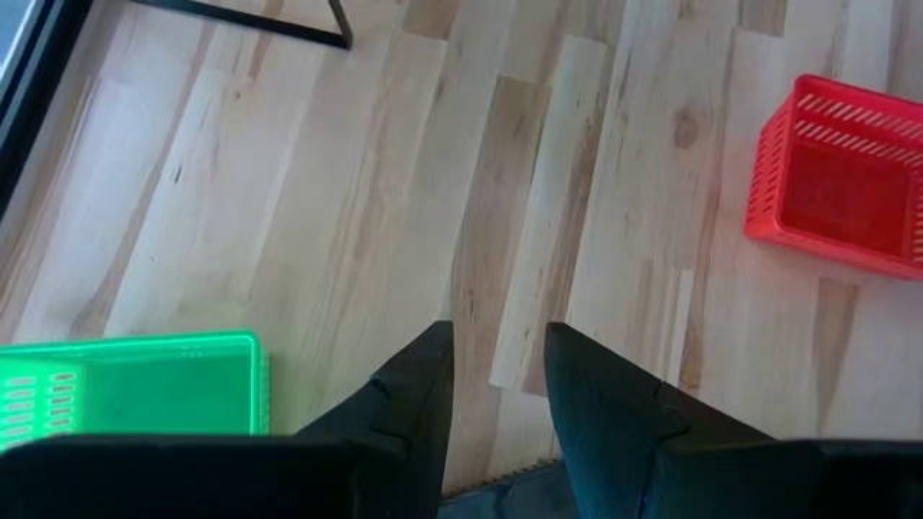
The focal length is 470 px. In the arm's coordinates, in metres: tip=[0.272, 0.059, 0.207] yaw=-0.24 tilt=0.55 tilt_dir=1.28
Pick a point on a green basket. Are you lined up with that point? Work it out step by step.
Green basket: at (180, 384)
Going straight down, the gripper lands at: (471, 353)
Gap right in the image ≈ -0.198 m
Gap up in the image ≈ -0.021 m
Image right, in the arm's axes = (cos(yaw), sin(yaw)) = (cos(-0.24), sin(-0.24)) = (0.971, -0.238)
Image up, in the arm's axes = (-sin(yaw), cos(yaw)) = (0.238, 0.971)
Move = gap right · image right + gap up · image up = -0.198 · (0.971, -0.238) + (-0.021) · (0.238, 0.971) = (-0.197, 0.027) m
Target = tip + move = (0.272, 0.059) + (-0.197, 0.027) = (0.075, 0.086) m
Distance to move = √((-0.197)² + 0.027²) = 0.199 m
Lined up (within 0.02 m)? 0.199 ≥ 0.02, so no
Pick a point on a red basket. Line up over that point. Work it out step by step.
Red basket: at (834, 206)
Going straight down, the gripper lands at: (471, 353)
Gap right in the image ≈ 0.275 m
Gap up in the image ≈ 0.106 m
Image right, in the arm's axes = (cos(yaw), sin(yaw)) = (cos(-0.24), sin(-0.24)) = (0.971, -0.238)
Image up, in the arm's axes = (-sin(yaw), cos(yaw)) = (0.238, 0.971)
Move = gap right · image right + gap up · image up = 0.275 · (0.971, -0.238) + 0.106 · (0.238, 0.971) = (0.292, 0.037) m
Target = tip + move = (0.272, 0.059) + (0.292, 0.037) = (0.564, 0.096) m
Distance to move = √(0.292² + 0.037²) = 0.294 m
Lined up already (within 0.02 m)? 0.294 ≥ 0.02, so no
